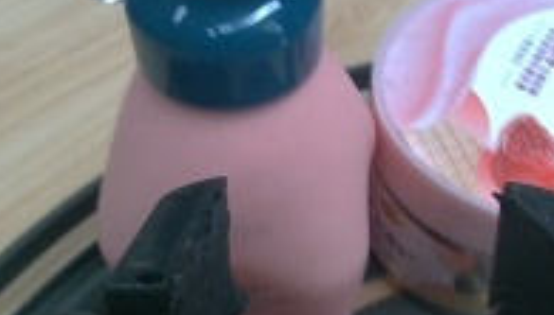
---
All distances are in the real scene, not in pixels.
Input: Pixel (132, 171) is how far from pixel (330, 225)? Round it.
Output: 2 inches.
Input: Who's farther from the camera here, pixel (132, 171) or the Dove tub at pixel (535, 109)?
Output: The Dove tub at pixel (535, 109).
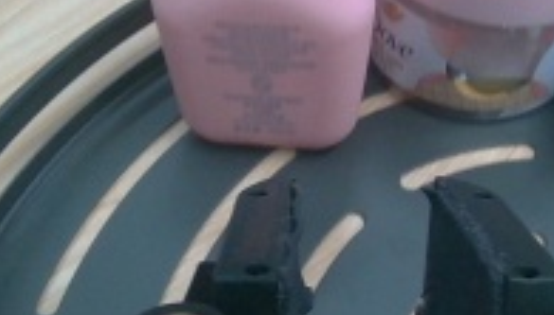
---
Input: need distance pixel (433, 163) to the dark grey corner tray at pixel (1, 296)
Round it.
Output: 6 inches.
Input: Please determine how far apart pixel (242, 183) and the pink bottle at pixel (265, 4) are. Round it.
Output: 3 inches.
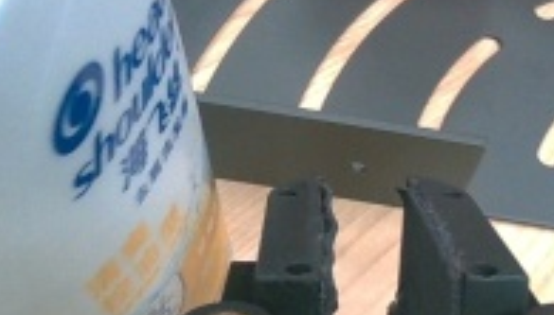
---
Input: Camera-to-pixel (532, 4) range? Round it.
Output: 9 inches.
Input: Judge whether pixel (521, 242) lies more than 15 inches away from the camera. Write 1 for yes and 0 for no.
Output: 0
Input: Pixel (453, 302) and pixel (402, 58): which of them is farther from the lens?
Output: Pixel (402, 58).
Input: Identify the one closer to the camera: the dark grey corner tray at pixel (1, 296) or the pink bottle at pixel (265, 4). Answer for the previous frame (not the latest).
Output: The pink bottle.
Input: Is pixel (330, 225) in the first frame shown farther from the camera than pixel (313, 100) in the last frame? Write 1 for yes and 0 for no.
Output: 0
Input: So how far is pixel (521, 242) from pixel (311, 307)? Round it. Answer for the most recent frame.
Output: 5 inches.
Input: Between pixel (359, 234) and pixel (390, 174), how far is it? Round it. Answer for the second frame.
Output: 1 inch.
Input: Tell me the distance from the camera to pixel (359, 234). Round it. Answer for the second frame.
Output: 9 inches.
